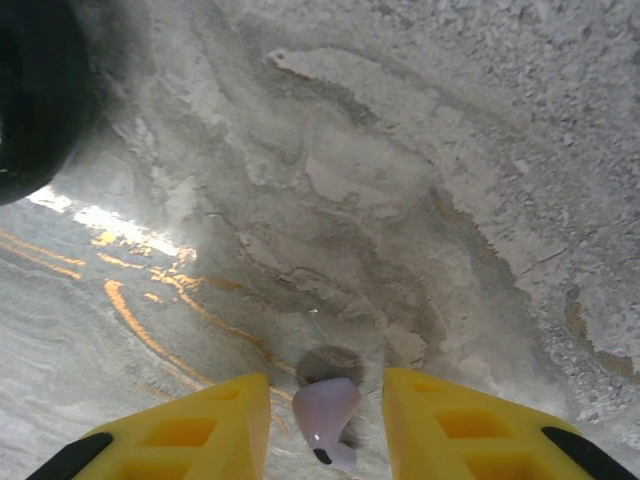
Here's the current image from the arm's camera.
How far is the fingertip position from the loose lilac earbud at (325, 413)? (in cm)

roughly 0.6 centimetres

